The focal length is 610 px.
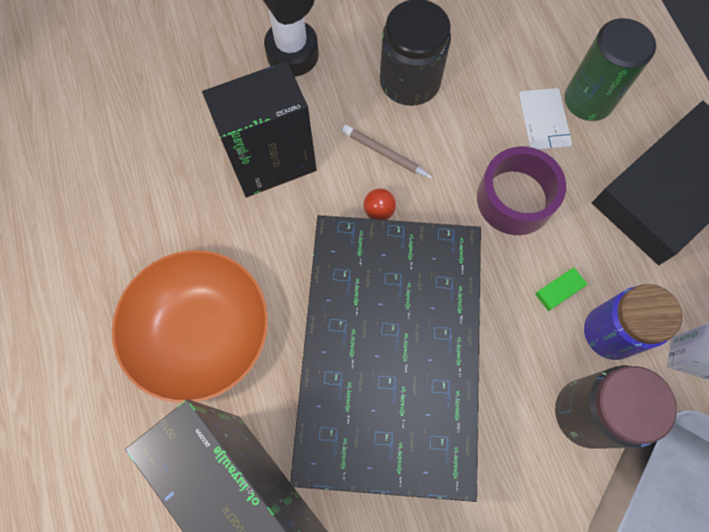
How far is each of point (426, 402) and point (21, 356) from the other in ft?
1.526

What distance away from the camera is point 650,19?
83.8 centimetres

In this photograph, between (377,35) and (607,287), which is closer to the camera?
(607,287)

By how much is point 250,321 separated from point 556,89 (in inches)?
19.60

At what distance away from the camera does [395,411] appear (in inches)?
24.55

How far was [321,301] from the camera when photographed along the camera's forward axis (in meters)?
0.658

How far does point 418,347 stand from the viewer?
64.3 cm

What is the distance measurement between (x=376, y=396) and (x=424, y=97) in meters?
0.387

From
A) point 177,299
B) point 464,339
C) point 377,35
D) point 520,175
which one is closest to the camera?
point 464,339

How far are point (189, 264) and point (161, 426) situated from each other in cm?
27.9

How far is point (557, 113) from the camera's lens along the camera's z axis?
79.4 cm

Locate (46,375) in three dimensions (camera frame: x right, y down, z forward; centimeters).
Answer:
(-35.2, 12.5, 69.5)

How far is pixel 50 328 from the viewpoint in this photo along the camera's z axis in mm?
711

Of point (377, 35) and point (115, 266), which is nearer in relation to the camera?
point (115, 266)

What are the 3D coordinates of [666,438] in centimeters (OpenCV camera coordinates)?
(34.3, 19.0, 67.1)

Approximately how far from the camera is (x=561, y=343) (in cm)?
70.5

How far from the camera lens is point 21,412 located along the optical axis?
0.683 meters
